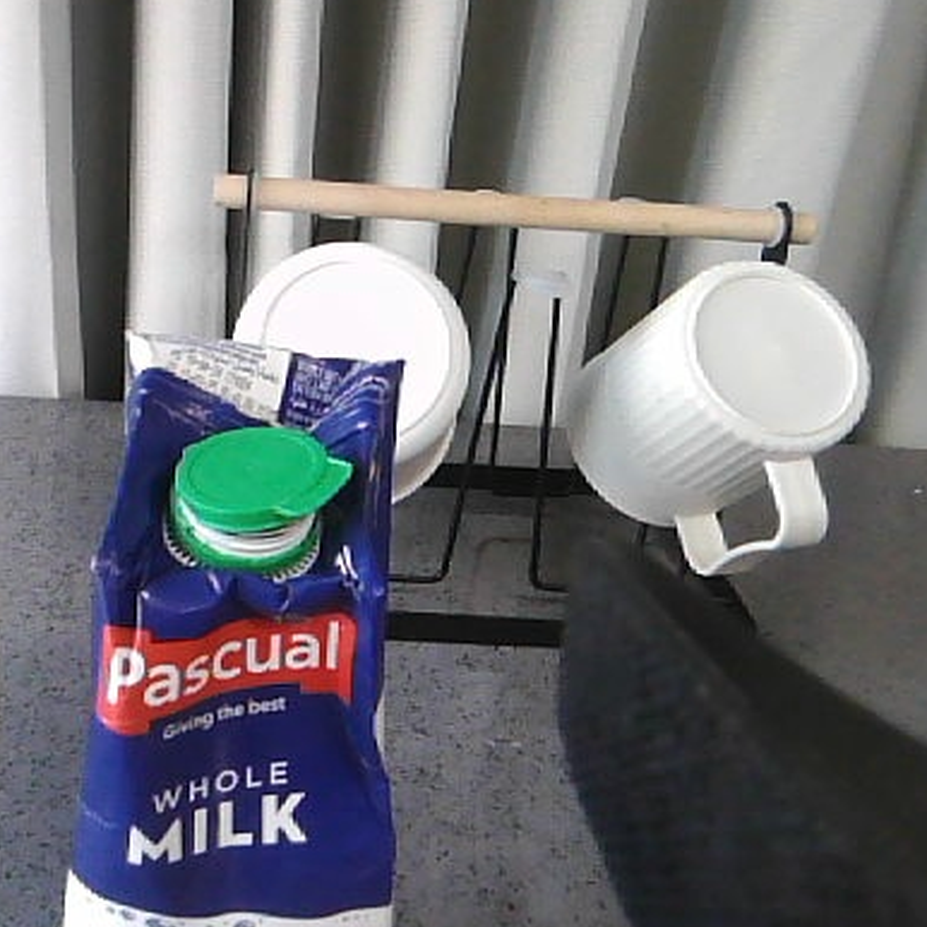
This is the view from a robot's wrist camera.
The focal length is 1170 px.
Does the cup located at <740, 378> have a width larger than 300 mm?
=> No
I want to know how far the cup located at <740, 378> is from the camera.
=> Around 422 mm
